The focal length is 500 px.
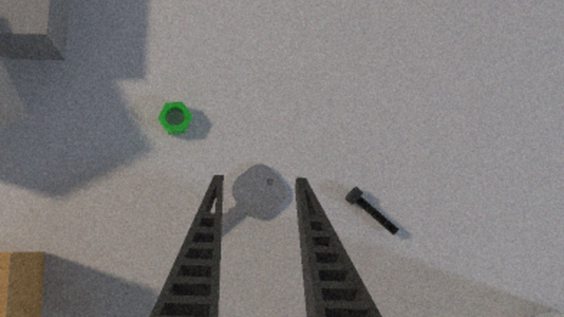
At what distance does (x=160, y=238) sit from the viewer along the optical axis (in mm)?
258

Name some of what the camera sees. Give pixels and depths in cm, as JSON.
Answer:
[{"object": "bolt", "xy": [370, 210], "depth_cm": 27.3}, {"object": "nut", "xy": [168, 111], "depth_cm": 26.6}, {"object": "key", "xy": [256, 194], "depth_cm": 26.8}]

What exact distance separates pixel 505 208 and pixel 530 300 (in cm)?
4.9

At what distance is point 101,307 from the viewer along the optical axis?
0.247 metres

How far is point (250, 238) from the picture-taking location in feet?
0.874

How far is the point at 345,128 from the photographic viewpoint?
0.940 ft

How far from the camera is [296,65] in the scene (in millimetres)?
289

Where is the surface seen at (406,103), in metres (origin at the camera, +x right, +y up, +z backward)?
(0.071, 0.032, -0.295)

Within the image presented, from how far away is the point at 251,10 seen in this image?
29.1 centimetres

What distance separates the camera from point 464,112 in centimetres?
30.0

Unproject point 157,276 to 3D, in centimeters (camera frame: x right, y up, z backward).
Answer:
(-6.5, -6.1, -25.5)

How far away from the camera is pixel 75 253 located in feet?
0.820
